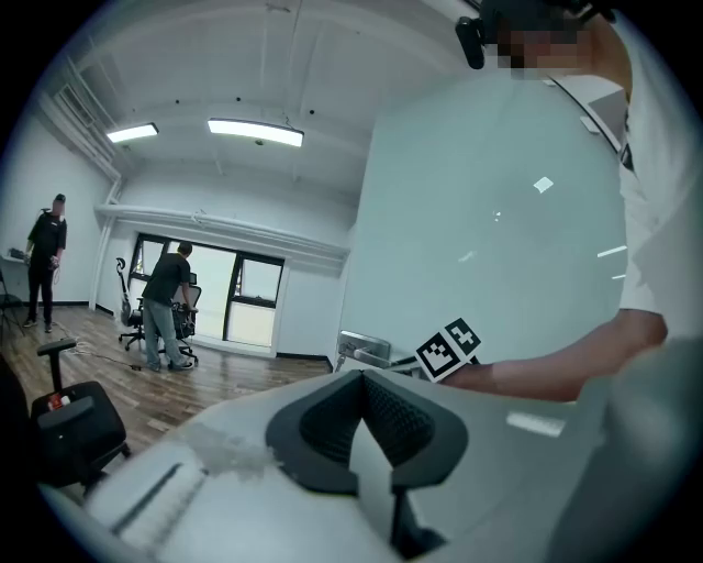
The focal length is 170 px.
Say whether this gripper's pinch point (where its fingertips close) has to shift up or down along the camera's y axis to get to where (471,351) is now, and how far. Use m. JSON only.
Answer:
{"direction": "down", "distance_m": 0.041}

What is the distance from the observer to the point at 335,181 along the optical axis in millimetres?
2607

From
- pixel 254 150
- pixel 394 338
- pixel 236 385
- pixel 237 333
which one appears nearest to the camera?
pixel 394 338

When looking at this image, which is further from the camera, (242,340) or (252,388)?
(242,340)

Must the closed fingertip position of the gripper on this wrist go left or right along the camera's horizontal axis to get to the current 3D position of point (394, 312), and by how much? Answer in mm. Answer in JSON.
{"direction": "right", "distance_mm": 97}

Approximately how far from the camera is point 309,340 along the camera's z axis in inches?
106.74

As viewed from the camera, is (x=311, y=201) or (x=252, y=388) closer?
(x=252, y=388)

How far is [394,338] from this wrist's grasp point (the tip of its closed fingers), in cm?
32.8

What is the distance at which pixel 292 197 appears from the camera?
2.512 metres

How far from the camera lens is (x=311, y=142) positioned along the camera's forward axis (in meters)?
1.834

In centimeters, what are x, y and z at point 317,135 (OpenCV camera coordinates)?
(-48.5, -196.3, 172.3)

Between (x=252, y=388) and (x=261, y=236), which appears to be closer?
(x=252, y=388)

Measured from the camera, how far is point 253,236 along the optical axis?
7.650 feet

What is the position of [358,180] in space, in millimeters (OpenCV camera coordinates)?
(63, -1770, 2553)

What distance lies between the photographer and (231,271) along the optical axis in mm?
2433

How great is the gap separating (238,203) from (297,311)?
202.3 cm

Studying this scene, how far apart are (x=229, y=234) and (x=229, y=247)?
0.898 feet

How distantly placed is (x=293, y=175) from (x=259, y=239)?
1.211 m

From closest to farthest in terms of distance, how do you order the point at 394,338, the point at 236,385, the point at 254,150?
the point at 394,338
the point at 236,385
the point at 254,150

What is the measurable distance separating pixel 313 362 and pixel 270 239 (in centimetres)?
210.8

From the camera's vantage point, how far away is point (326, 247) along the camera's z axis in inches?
102.53

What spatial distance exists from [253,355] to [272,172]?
3.071 metres

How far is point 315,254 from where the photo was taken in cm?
271.3

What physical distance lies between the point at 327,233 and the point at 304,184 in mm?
995

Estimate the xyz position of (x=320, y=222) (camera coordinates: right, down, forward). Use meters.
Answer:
(-0.588, -1.054, 2.681)

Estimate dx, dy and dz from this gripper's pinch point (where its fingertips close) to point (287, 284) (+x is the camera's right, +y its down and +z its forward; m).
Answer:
(-1.108, -0.062, 2.474)

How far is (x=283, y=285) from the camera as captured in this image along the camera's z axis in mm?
2563
